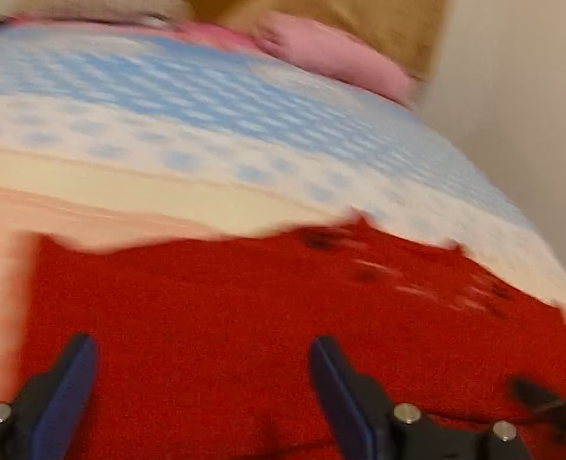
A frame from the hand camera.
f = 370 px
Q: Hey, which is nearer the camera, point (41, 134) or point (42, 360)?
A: Point (42, 360), it seems.
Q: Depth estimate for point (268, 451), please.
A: That's 15.1 centimeters.
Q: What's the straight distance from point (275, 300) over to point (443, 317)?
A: I get 16.1 centimeters.
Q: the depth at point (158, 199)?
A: Close to 30.6 centimeters.
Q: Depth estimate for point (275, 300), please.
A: 24.2 centimeters from the camera.
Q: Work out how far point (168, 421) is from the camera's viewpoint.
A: Around 14.3 centimeters.
